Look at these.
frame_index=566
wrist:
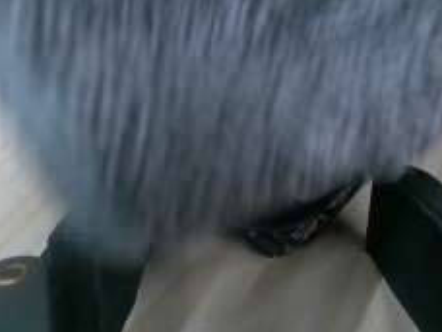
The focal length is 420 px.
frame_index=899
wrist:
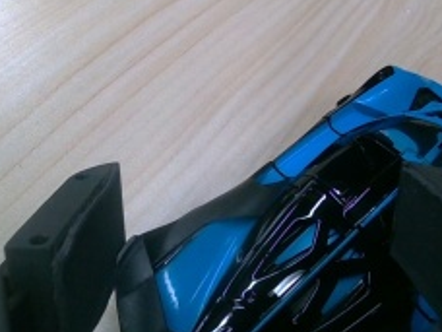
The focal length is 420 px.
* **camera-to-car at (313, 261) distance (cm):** 9.2
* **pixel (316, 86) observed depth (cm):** 17.6
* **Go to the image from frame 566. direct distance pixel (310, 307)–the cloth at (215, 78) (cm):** 6.3
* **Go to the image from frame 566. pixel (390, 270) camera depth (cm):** 8.5
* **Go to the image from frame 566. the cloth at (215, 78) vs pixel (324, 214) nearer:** cloth at (215, 78)
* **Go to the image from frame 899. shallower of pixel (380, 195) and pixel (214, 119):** pixel (380, 195)
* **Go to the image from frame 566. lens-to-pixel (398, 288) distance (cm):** 8.2
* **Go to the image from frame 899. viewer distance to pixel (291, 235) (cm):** 9.4
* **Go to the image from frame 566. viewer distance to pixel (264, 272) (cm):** 10.5
